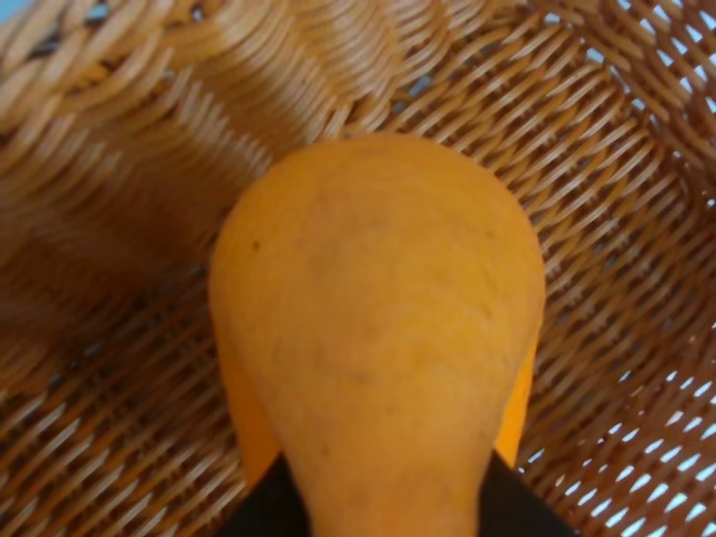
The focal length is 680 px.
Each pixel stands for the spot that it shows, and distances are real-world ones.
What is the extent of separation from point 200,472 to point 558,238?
12.6 centimetres

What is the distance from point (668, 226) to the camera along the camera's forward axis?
0.695 ft

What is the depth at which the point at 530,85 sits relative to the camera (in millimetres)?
208

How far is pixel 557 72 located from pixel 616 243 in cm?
5.5

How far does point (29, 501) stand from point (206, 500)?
0.156 feet

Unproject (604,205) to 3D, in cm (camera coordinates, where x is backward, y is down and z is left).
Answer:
(-21.0, -1.8, -7.6)

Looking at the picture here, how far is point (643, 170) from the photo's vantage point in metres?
0.211

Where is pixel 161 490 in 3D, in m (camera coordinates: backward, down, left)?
(-0.193, 0.064, 0.055)

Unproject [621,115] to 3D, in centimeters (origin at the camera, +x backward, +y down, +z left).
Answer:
(-21.1, -4.6, -8.1)

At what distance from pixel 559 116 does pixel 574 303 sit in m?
0.057

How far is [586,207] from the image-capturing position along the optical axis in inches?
8.25

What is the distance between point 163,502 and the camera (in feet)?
0.632

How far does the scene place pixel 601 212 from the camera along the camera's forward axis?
0.210 meters

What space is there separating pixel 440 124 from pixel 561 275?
0.059 metres

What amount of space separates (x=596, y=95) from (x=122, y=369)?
163mm

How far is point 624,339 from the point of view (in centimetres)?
21.0

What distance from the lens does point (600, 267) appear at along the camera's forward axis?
0.210 meters

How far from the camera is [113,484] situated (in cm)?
19.2
